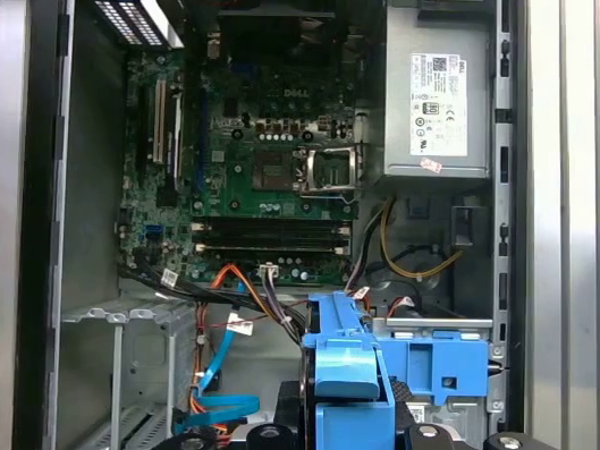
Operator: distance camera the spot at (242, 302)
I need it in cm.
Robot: About 41.8 centimeters
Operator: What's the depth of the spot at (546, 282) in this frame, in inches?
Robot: About 19.2 inches
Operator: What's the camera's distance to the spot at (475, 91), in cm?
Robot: About 33.4 centimeters
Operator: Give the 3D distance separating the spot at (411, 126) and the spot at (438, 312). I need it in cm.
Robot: About 18.1 centimeters
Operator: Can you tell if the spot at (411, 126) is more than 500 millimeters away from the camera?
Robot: Nope
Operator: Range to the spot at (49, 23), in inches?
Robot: About 12.8 inches
